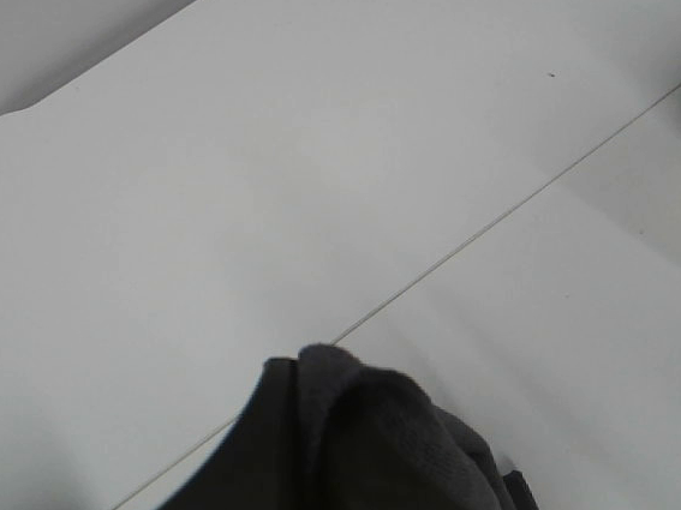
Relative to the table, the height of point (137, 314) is 0.0 cm.
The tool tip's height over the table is 35.9 cm.
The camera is 47.3 cm above the table.
